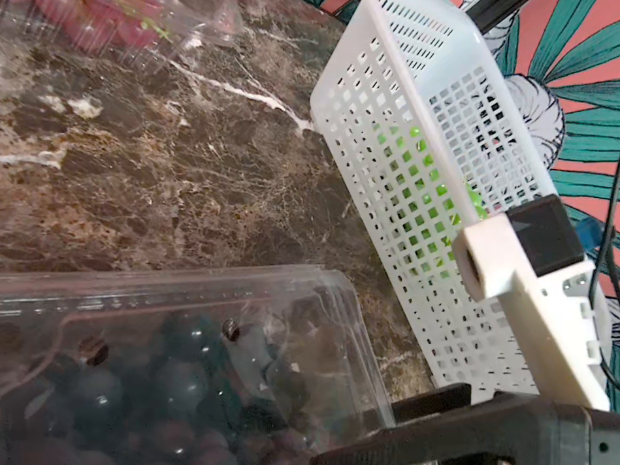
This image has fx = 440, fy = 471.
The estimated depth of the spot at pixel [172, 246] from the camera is 0.24 metres.
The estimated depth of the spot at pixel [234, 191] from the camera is 0.29 metres.
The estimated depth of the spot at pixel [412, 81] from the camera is 0.29 metres.
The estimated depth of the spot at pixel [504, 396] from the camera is 0.14 metres.
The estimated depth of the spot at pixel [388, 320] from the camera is 0.35 metres.
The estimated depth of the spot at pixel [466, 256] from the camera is 0.18 metres.
